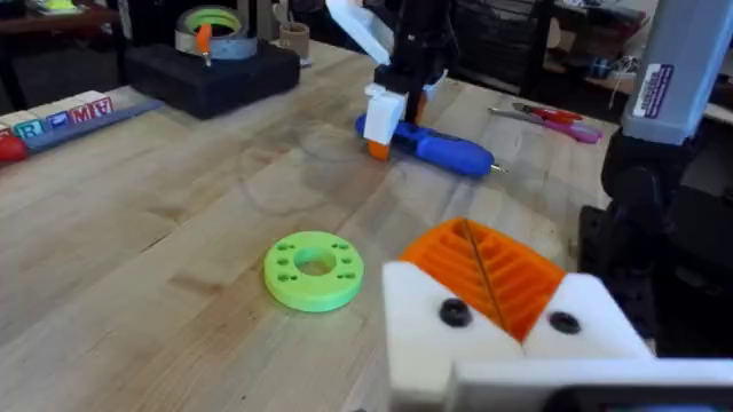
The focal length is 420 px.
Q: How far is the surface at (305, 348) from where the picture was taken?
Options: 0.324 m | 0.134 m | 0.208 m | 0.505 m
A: 0.324 m
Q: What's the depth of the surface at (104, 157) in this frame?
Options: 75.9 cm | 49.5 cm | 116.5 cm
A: 49.5 cm
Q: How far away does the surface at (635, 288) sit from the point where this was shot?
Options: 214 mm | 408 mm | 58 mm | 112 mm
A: 408 mm
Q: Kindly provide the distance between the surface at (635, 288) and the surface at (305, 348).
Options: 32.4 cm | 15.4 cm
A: 32.4 cm
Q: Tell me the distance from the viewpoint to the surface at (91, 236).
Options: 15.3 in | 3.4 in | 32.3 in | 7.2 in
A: 15.3 in
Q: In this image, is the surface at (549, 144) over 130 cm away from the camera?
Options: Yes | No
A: No
